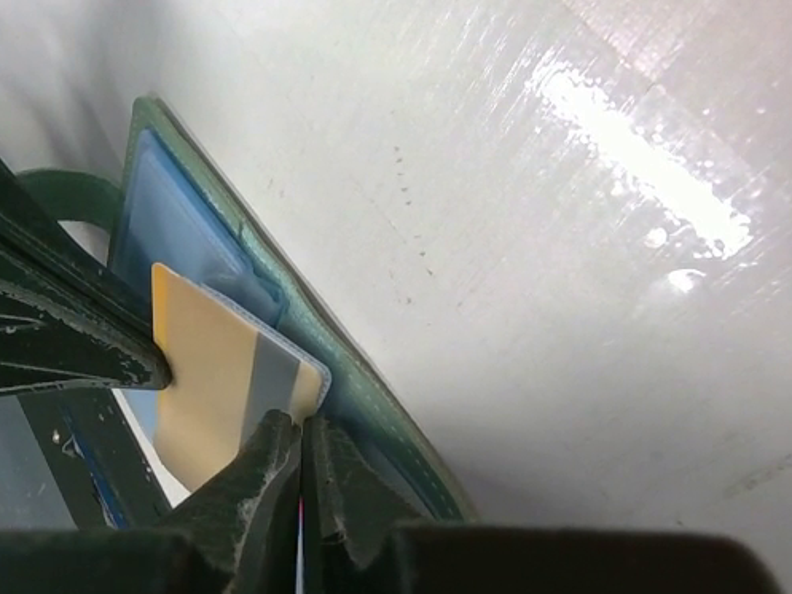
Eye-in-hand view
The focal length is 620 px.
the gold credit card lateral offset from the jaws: Left by 1.7 centimetres.
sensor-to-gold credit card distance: 15.3 centimetres.
